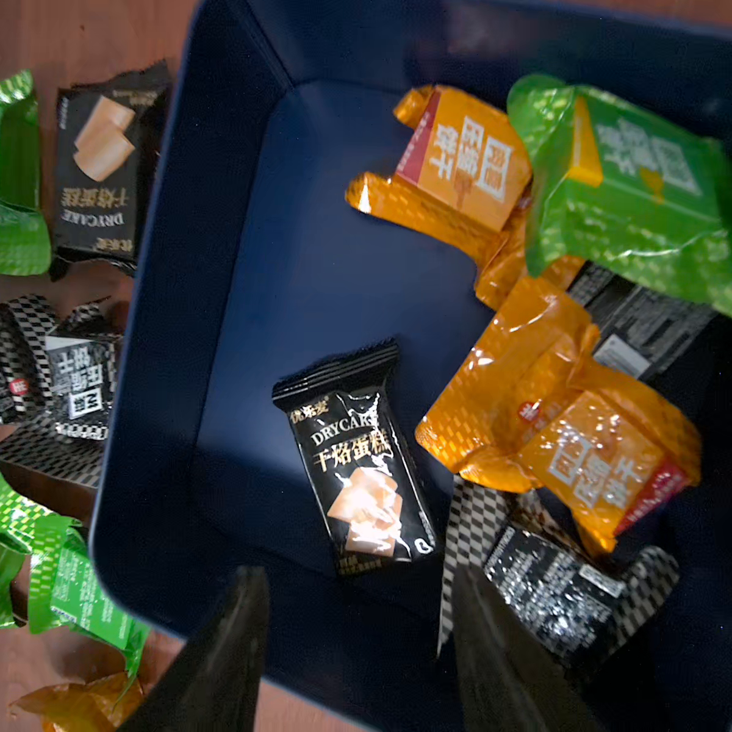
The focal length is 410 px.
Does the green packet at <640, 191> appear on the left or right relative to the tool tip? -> From what I can see, right.
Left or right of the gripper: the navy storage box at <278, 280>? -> I'd say left.
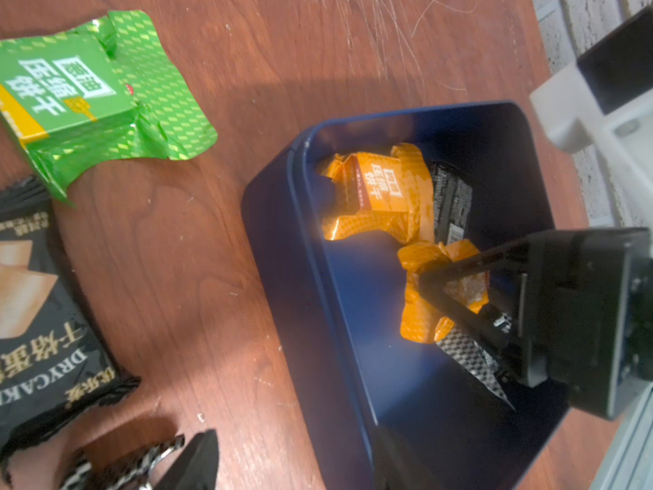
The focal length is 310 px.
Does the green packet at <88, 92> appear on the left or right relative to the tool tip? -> From what I can see, left.
